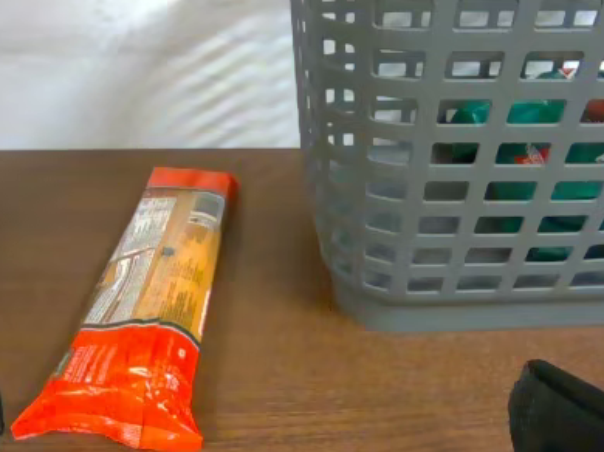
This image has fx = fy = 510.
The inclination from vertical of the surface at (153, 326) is 89 degrees.
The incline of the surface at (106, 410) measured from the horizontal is 72 degrees.
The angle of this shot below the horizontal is 32 degrees.
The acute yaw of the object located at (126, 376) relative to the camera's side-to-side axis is 90 degrees.
